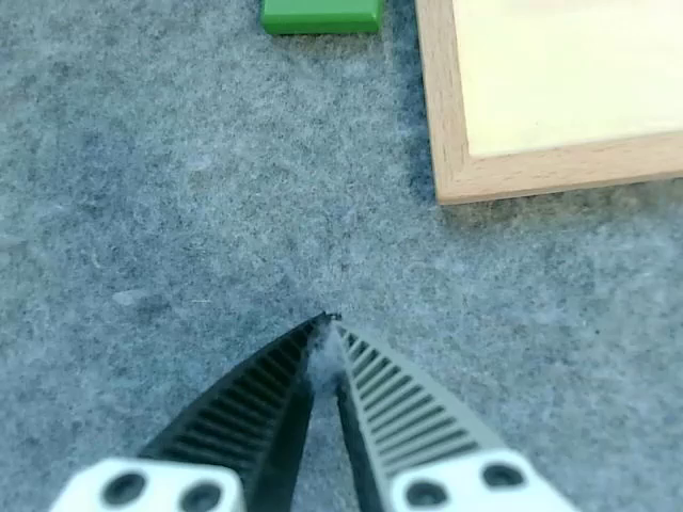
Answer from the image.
1. Which is nearer to the camera, would you say: the surface at (407, 67) or the surface at (642, 421)?
A) the surface at (642, 421) B) the surface at (407, 67)
A
2. Judging from the image, how far is the green square at (319, 16) from the surface at (642, 421)?
A) 20.1cm B) 29.4cm C) 42.8cm D) 13.8cm
D
3. Depth of the green square at (319, 16) from the viewer?
A) 26.2cm B) 13.9cm
B
4. From the viewpoint of this shot, is the surface at (346, 112) under 10cm away?
A) Yes B) No
B
5. please estimate depth for the surface at (364, 146)
A) 14.1cm B) 22.2cm
A
6. Calculate the distance from the surface at (56, 401) to the surface at (432, 198).
A) 47.5cm B) 90.2cm C) 25.1cm D) 13.2cm
D
